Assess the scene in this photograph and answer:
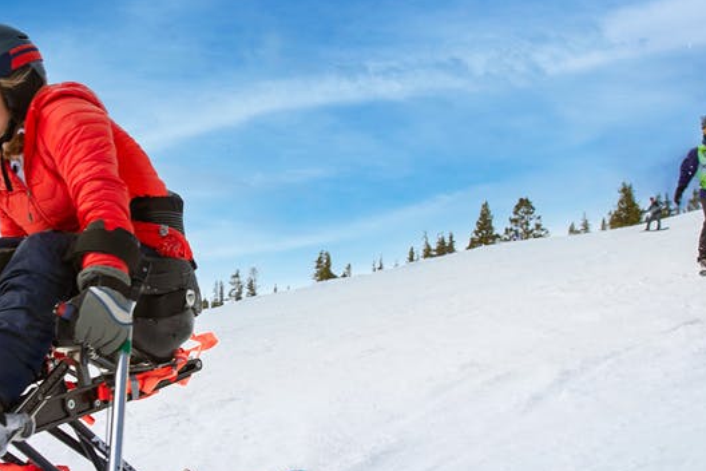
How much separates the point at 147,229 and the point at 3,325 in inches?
37.7

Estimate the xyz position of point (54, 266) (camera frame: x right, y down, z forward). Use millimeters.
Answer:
(-1081, 108, 2422)

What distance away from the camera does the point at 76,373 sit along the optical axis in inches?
105

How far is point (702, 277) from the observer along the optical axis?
11109 millimetres

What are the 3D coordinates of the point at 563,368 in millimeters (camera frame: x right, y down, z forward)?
(1589, 1062, 5997)

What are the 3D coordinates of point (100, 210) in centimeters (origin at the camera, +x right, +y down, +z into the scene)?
(-92, -10, 248)

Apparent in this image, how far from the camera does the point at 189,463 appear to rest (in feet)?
19.0

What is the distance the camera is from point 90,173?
8.34 ft

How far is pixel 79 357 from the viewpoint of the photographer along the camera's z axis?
264 cm

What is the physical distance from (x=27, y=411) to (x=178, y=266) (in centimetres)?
94

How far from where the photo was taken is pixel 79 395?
8.93 ft

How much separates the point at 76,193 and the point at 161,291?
653mm

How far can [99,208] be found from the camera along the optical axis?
2480mm

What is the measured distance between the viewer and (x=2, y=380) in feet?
6.92

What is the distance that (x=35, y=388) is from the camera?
97.8 inches
